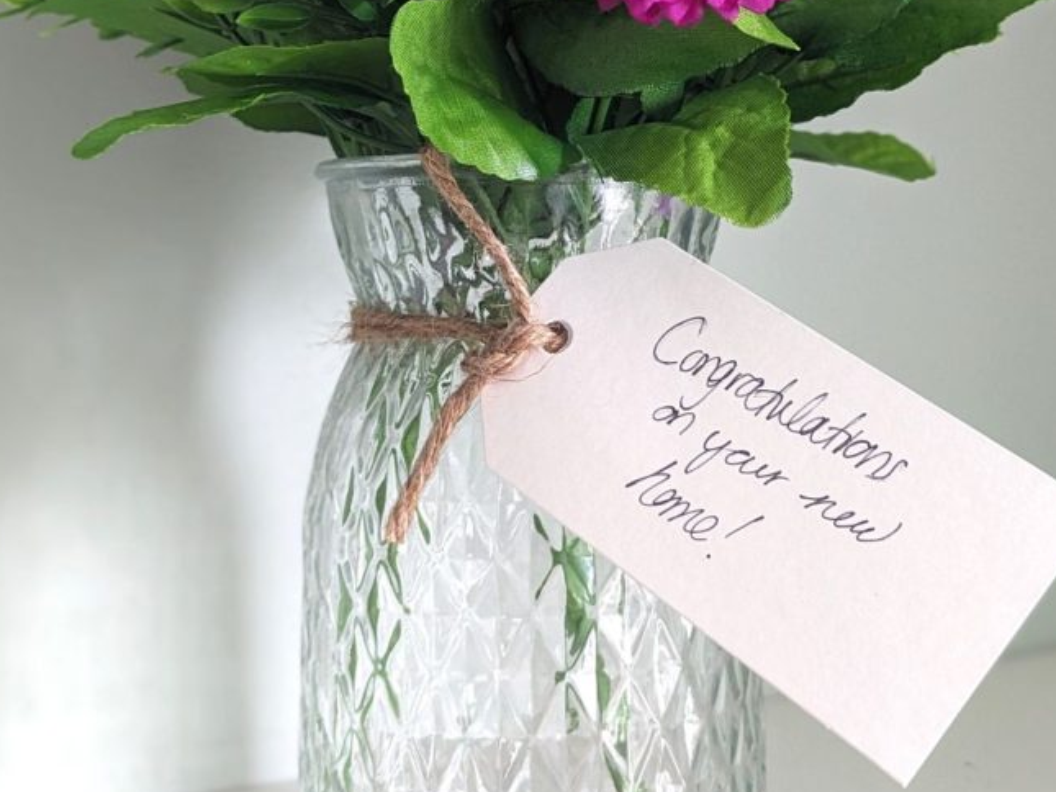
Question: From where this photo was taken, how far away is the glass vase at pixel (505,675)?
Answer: 66.1 centimetres

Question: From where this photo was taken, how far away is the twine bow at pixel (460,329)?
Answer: 65.4 centimetres

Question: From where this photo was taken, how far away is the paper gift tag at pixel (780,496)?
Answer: 63.2 centimetres

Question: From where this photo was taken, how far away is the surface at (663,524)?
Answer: 63.3 centimetres

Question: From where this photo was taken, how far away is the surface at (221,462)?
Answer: 79.5 centimetres

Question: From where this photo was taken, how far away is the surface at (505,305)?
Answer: 65.2 centimetres

